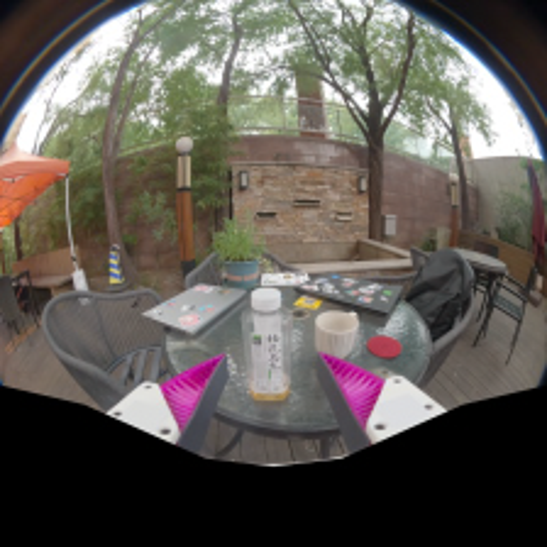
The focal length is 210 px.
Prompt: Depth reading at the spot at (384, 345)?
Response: approximately 47cm

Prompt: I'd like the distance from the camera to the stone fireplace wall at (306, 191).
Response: approximately 332cm

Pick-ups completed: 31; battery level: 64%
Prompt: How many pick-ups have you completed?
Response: 31 pick-ups

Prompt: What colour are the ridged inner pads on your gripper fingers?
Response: Bright pink

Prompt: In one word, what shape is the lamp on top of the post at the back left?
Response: Round

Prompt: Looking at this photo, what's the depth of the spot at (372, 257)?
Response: approximately 327cm

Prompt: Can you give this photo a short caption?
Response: Patio table with drinks and laptops

